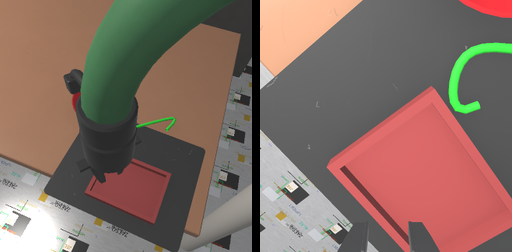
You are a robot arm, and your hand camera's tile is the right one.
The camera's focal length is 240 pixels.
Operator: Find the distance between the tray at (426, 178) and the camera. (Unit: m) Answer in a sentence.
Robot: The tray at (426, 178) sits 0.211 m from the camera.
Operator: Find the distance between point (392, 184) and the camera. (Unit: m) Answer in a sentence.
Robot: Point (392, 184) sits 0.213 m from the camera.
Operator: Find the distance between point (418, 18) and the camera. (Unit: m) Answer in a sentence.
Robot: Point (418, 18) sits 0.175 m from the camera.
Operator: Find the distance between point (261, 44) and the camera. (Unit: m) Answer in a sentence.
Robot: Point (261, 44) sits 0.184 m from the camera.
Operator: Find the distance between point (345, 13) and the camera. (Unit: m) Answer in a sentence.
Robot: Point (345, 13) sits 0.177 m from the camera.
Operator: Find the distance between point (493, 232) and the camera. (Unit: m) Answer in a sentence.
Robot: Point (493, 232) sits 0.214 m from the camera.
